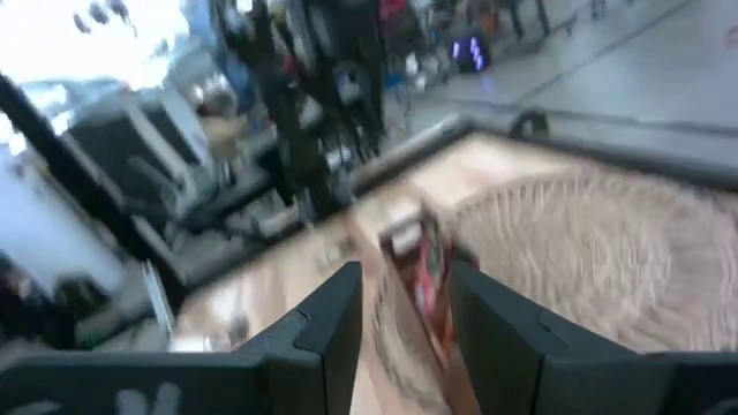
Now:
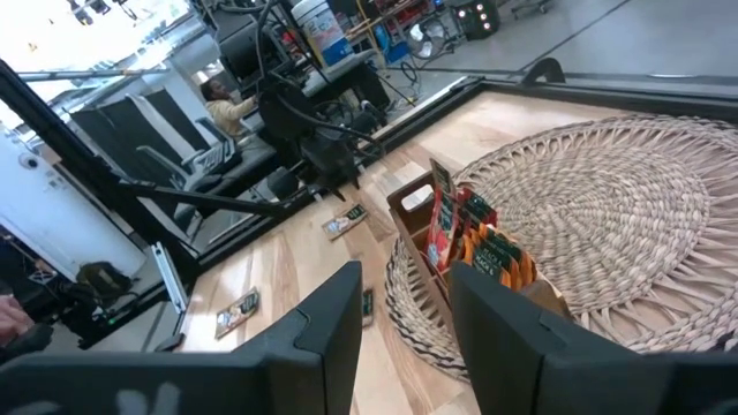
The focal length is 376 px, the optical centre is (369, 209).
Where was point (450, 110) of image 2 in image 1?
[440, 148]
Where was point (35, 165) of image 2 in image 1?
[21, 172]
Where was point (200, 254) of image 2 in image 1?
[188, 273]
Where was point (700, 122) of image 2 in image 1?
[666, 180]
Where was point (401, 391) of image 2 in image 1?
out of view
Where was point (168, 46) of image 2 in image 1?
[167, 62]
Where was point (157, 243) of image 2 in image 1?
[147, 261]
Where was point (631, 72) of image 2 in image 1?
[614, 114]
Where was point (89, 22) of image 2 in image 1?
[88, 30]
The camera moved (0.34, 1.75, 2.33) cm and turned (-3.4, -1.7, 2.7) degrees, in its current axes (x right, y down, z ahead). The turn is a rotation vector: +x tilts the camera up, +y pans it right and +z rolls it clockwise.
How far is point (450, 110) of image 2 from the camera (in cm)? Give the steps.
Match in image 1: (440, 148)
Lens distortion: small
Without the rotation = (440, 148) rotated by (3.4, 1.7, -2.7) degrees = (449, 121)
Disparity in y = 121 - 110 = 11 px
Pixels from centre = 121 - 209 = -88 px
Depth = (focal length * move down - pixels from centre * move ahead) / disparity = (376 * 1.75 - (-88) * 2.33) / 11 = (658 - (-205.04)) / 11 = 863.04 / 11 = 78.5 cm
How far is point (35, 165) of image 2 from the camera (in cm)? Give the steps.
Match in image 1: (21, 172)
Lens distortion: small
Without the rotation = (21, 172) rotated by (3.4, 1.7, -2.7) degrees = (37, 167)
Disparity in x = 37 - 35 = 2 px, too small to triangulate
Depth by eye ~ 344.6 cm
